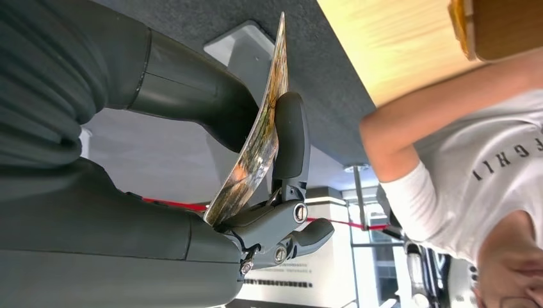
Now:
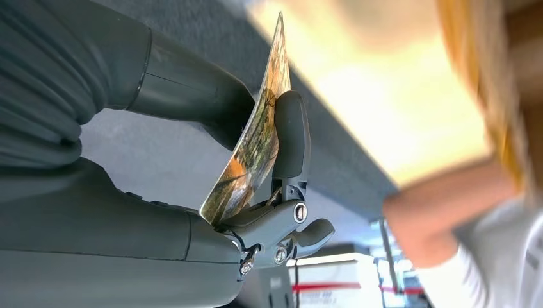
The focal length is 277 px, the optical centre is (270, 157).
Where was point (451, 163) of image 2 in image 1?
[423, 81]
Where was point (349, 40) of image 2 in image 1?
out of view
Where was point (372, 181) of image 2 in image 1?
[350, 126]
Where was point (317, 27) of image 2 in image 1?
out of view
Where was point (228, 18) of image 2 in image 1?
out of view
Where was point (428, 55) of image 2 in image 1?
out of view
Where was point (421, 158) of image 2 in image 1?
[398, 73]
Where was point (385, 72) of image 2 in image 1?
out of view
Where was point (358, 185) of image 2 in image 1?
[337, 130]
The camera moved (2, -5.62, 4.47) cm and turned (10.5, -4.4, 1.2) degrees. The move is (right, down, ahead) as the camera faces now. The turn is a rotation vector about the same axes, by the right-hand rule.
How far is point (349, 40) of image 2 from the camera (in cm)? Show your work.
Match in image 1: out of view, so can't triangulate
Estimated depth ≈ 20.9 cm
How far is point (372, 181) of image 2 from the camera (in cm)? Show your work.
Match in image 1: (350, 126)
Lens distortion: small
With the camera's turn undone = (350, 126) rotated by (-10.5, 4.4, -1.2) degrees = (373, 175)
Shift in y = 175 - 181 = -6 px, too small to triangulate
Estimated depth ≈ 249.4 cm
